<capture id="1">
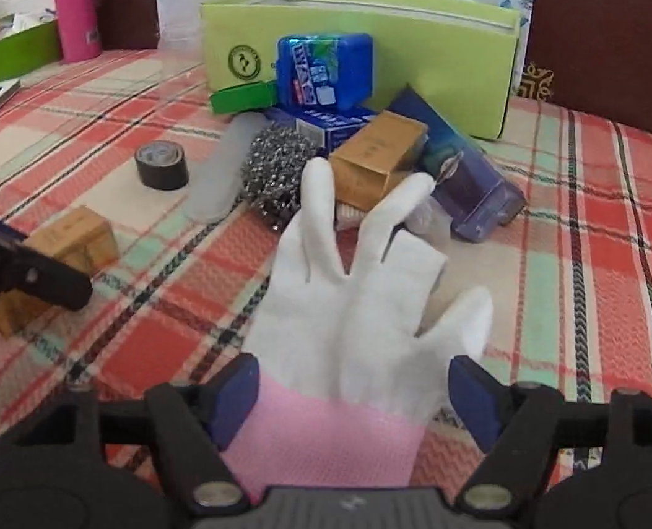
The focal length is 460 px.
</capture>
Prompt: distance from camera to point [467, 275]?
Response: around 9.0 inches

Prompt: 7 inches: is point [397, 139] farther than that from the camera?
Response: yes

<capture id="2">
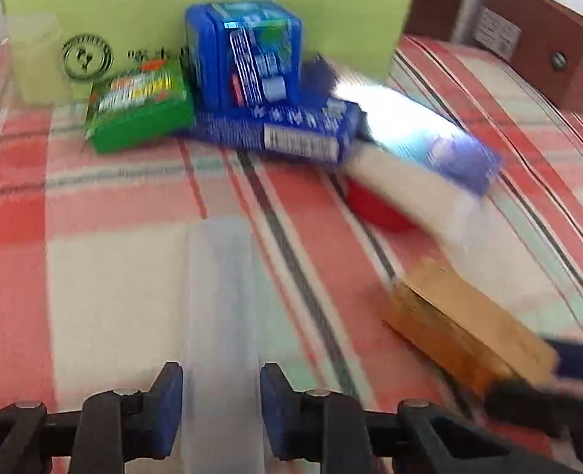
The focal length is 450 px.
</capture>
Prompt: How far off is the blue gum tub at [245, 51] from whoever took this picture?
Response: around 8.8 inches

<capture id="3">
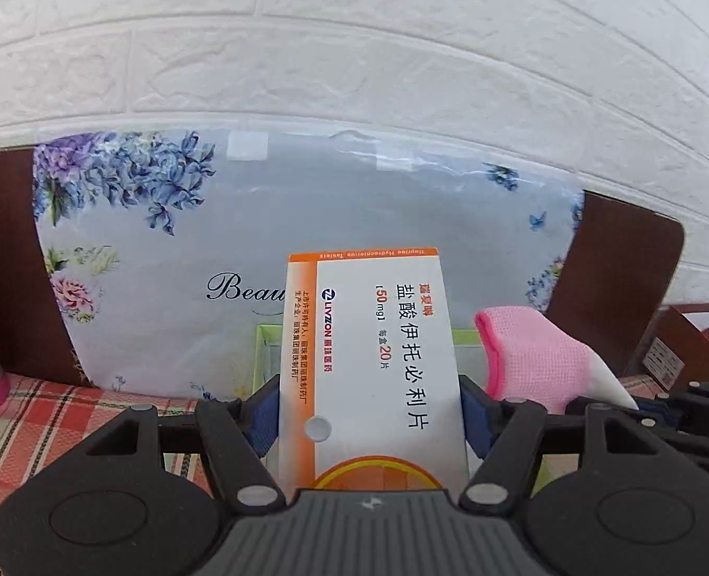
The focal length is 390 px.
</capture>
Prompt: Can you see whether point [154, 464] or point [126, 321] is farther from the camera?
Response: point [126, 321]

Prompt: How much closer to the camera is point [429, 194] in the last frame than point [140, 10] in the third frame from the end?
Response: 10.5 inches

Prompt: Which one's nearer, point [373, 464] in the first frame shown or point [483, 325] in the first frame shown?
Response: point [373, 464] in the first frame shown

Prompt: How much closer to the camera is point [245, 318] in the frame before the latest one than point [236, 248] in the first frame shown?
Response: 2.5 inches

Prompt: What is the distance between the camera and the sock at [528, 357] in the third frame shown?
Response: around 6.8 inches

